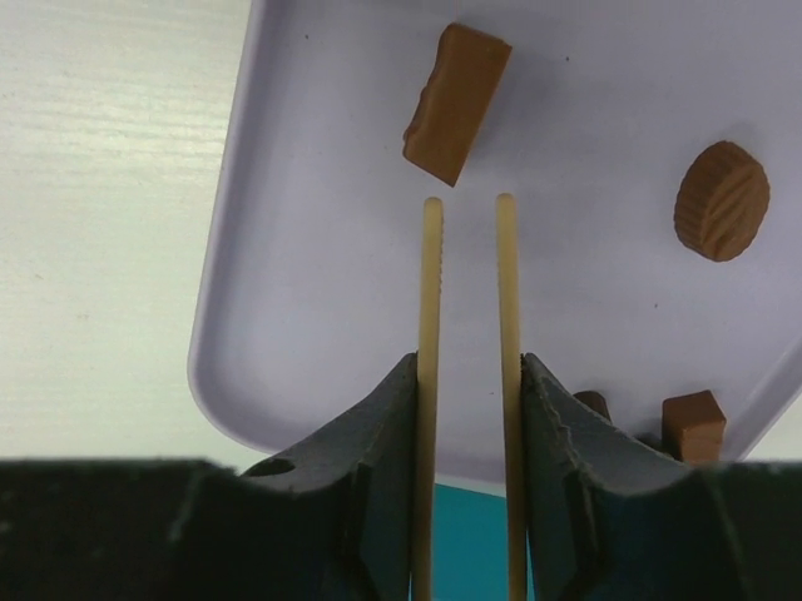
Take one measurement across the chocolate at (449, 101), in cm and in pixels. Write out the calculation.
Physical span ≈ 1.7 cm
Opposite edges: (422, 90), (484, 116)
Span in pixels = √((484 − 422)² + (116 − 90)²) = 67 px
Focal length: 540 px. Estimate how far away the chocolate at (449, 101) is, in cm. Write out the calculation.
Distance from the camera = focal length × physical span ÷ span in pixels = 540 × 1.7 ÷ 67 = 13.7 cm
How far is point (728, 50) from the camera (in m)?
0.15
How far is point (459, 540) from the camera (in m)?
0.21
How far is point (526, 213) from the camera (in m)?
0.17
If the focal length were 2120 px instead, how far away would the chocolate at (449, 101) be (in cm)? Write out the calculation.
Distance from the camera = focal length × physical span ÷ span in pixels = 2120 × 1.7 ÷ 67 = 53.8 cm
